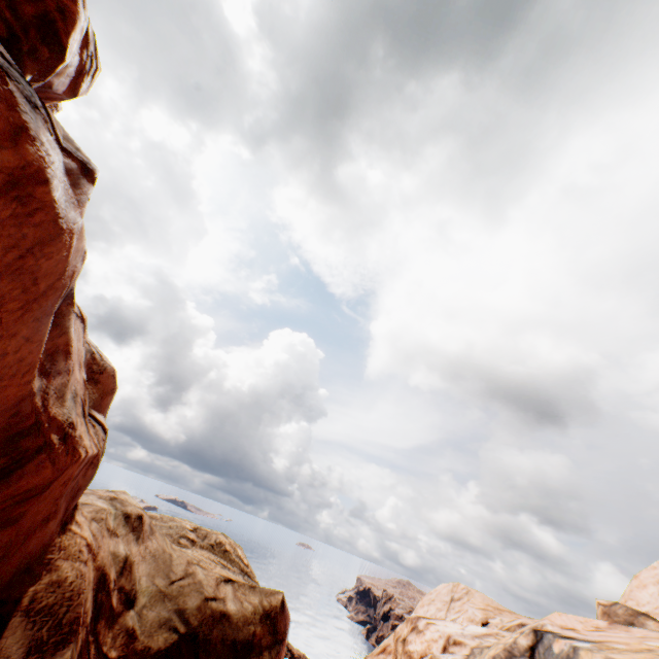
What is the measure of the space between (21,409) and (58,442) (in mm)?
924

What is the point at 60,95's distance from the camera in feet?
18.6

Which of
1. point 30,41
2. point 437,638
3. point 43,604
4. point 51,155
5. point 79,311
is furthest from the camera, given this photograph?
point 437,638

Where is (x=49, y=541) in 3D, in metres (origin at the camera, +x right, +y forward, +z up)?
(-4.57, 5.38, -3.46)

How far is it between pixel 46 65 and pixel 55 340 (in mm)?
3797

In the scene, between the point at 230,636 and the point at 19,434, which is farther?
the point at 230,636

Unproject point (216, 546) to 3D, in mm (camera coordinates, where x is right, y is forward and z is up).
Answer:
(-4416, 12906, -8490)

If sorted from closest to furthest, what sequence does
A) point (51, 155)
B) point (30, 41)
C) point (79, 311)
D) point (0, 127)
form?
point (0, 127), point (51, 155), point (30, 41), point (79, 311)

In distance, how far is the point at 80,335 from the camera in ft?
23.3

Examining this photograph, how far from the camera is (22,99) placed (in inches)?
126

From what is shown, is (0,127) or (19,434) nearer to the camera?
(0,127)

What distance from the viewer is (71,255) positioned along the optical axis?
14.4ft

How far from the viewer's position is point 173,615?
773 cm

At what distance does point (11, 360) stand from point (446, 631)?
113ft

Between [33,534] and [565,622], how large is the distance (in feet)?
91.1

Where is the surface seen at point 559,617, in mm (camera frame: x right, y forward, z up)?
(14165, 20281, -17714)

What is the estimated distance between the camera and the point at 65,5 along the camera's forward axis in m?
4.13

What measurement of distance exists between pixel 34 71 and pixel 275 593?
12.6 m

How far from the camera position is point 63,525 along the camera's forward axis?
6.04 m

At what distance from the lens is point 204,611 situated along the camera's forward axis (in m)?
8.04

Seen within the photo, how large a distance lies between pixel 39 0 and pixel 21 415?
197 inches

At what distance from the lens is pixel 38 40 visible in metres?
3.98

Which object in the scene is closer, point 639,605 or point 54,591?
point 54,591
